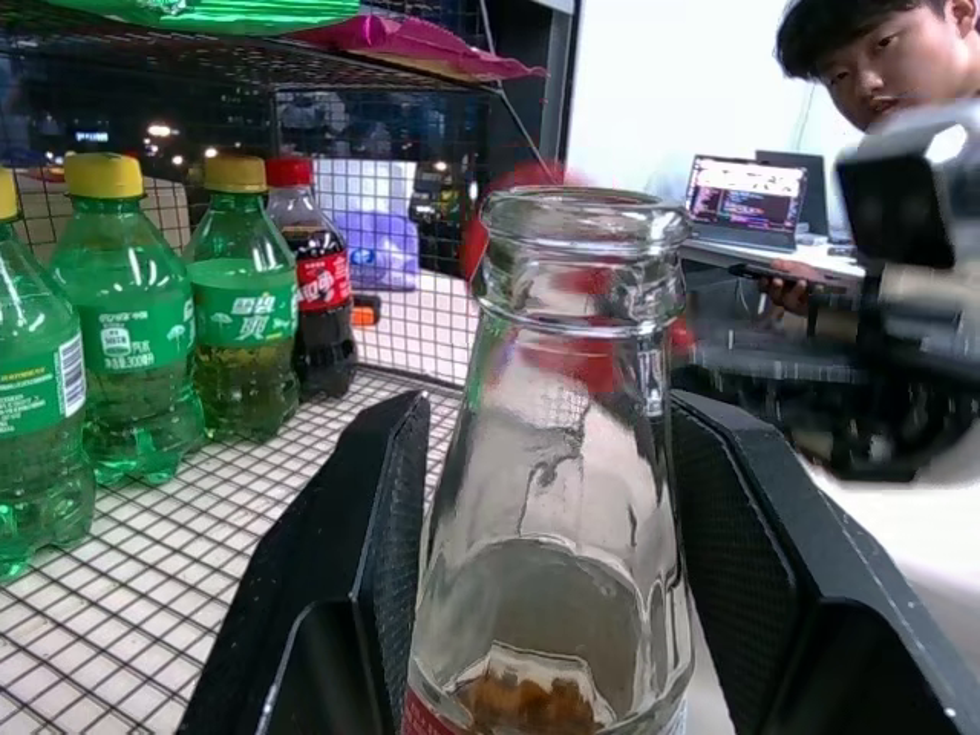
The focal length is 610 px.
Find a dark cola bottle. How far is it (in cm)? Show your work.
Position in the image: (325, 352)
Edge pixels: (295, 158), (336, 397)
Apparent span = √((336 - 295)² + (397 - 158)²) = 242 px
Actual span ≈ 16.0 cm
Distance = focal length · actual span / apparent span = 610 · 16.0 / 242 = 40.3 cm
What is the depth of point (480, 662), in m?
0.092
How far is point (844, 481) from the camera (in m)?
0.184
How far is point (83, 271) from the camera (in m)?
0.269
